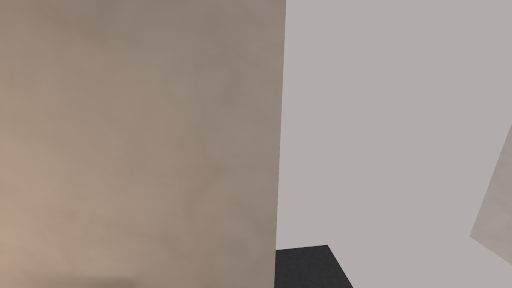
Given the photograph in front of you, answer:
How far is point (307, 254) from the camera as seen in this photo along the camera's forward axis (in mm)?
2437

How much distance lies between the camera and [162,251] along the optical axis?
1.30 meters

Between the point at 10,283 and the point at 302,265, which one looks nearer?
the point at 10,283

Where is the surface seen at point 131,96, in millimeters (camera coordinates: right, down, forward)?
(-573, -219, 1015)

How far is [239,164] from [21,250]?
49.02 inches

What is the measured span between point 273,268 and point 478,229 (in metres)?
2.79

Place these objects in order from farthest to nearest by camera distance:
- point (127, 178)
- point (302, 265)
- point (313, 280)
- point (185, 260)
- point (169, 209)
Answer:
point (302, 265) > point (313, 280) > point (185, 260) > point (169, 209) > point (127, 178)

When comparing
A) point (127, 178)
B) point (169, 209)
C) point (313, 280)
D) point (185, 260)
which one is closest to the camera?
point (127, 178)

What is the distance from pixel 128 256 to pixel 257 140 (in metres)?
1.01

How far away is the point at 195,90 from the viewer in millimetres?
1045

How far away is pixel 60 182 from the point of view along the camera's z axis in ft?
3.58

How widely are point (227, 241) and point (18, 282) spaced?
1170mm

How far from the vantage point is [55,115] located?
996 mm

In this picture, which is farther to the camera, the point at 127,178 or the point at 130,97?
the point at 127,178

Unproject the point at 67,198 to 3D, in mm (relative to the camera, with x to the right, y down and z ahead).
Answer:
(-958, 277, 1120)

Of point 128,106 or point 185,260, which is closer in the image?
point 128,106

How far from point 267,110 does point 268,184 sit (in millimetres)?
423

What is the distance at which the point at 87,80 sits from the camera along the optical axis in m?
0.97

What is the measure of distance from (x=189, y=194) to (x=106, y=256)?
61.0 cm

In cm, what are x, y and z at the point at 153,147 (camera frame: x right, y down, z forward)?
(-51.2, 1.7, 110.1)

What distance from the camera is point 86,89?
98.1 centimetres

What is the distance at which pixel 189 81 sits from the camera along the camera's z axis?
102.9 cm

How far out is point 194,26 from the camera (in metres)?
0.96
